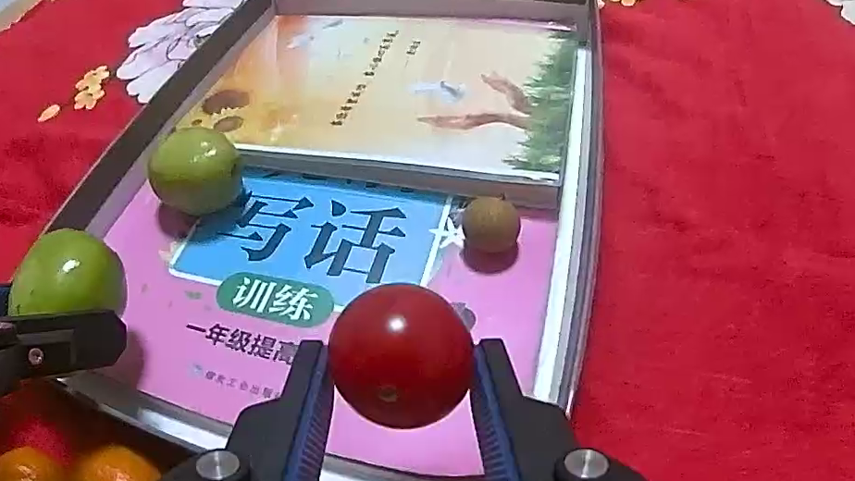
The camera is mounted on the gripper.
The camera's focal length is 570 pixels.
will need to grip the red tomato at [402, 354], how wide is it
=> Roughly 0.029 meters.
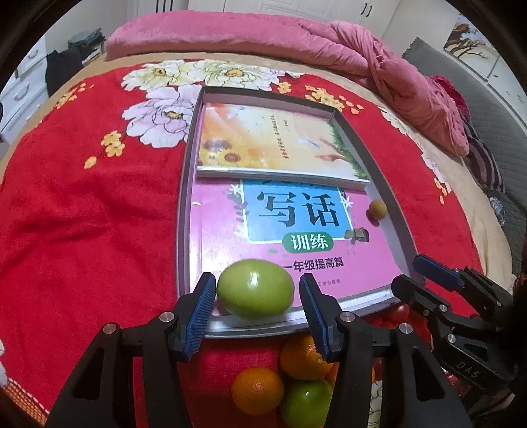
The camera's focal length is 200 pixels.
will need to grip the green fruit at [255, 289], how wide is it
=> Roughly 0.048 meters.
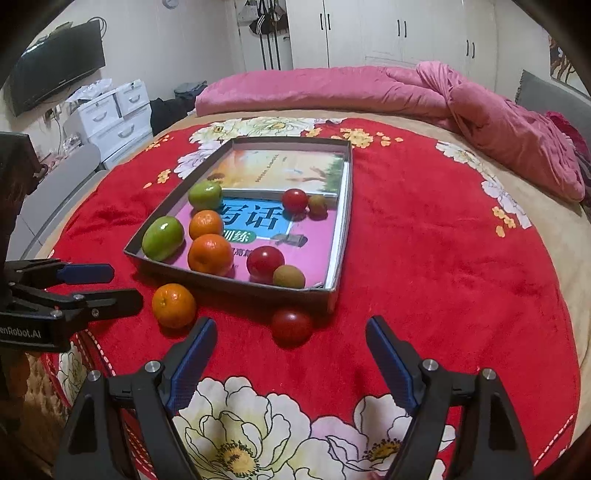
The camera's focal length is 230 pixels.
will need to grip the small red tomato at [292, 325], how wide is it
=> Roughly 0.033 meters.
